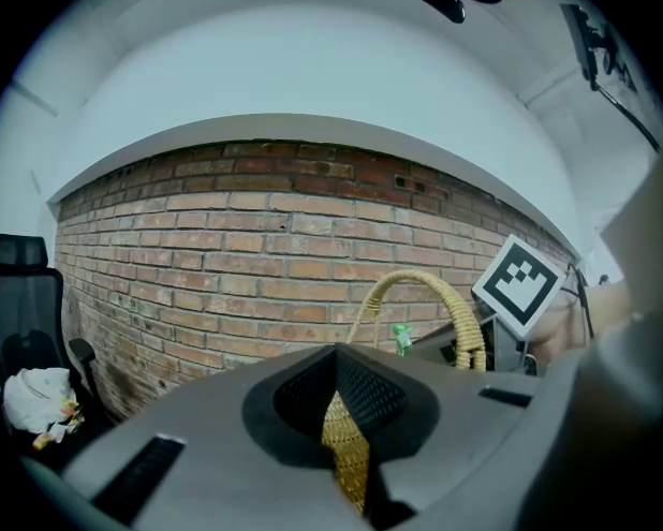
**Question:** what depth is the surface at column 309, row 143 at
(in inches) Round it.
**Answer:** roughly 17 inches

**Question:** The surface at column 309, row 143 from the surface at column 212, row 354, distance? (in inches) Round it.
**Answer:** roughly 27 inches

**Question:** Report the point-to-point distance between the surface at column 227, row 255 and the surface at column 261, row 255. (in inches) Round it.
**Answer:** roughly 4 inches

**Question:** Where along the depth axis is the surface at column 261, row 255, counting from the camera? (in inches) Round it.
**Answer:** roughly 16 inches

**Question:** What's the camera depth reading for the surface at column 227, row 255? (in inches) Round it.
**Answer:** roughly 16 inches

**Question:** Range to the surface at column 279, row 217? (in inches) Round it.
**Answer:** roughly 16 inches

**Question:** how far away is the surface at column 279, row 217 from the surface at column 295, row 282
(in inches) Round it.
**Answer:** roughly 7 inches

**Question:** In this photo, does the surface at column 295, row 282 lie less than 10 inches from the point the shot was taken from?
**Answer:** no

